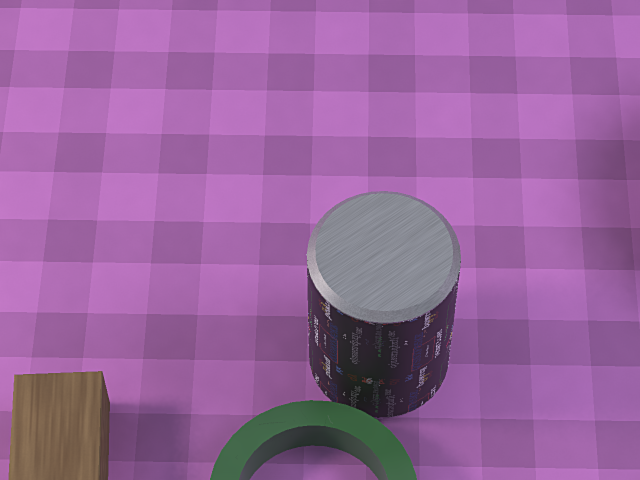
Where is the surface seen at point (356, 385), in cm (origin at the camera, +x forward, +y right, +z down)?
(88.3, 1.8, 7.3)

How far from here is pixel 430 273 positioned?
0.833m

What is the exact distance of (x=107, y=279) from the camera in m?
0.960

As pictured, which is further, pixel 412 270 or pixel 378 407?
pixel 378 407

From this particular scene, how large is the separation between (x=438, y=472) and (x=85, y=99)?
1.012ft

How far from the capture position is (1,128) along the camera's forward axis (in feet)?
3.324

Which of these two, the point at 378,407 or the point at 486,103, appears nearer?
the point at 378,407

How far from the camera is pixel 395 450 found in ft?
2.882

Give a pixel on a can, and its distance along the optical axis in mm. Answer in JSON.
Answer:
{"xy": [381, 302], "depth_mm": 824}

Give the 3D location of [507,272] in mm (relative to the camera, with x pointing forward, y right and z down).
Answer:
(961, 103, 18)

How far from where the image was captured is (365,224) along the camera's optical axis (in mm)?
847

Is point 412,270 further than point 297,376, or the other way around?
point 297,376

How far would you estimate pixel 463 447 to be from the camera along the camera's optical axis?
2.971 feet

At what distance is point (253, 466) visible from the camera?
89.1cm

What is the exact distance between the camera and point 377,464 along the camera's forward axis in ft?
2.899

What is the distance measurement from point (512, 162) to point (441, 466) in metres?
0.194

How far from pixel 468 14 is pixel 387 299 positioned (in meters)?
0.288

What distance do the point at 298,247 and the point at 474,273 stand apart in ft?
0.321
